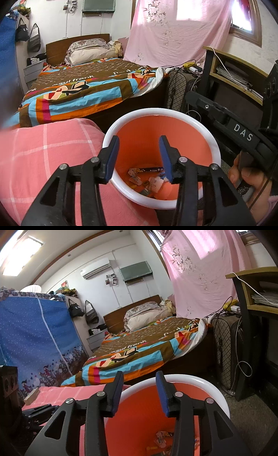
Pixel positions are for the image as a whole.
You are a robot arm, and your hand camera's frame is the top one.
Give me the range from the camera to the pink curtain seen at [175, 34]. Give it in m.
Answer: 0.839
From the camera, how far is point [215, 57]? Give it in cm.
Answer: 39.9
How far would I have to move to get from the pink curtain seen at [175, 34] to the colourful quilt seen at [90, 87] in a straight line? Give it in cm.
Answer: 95.7
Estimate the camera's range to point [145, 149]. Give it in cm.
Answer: 39.1
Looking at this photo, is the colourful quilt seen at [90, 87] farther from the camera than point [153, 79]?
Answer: nope
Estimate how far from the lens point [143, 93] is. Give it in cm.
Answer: 62.7
